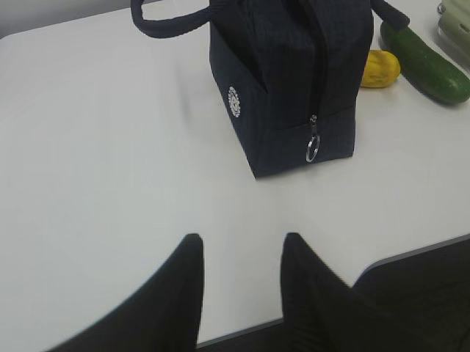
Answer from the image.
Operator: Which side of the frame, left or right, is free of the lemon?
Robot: left
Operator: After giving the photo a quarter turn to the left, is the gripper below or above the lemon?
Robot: below
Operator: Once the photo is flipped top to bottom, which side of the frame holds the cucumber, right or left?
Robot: right
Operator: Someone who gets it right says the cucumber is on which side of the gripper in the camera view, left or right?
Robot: right
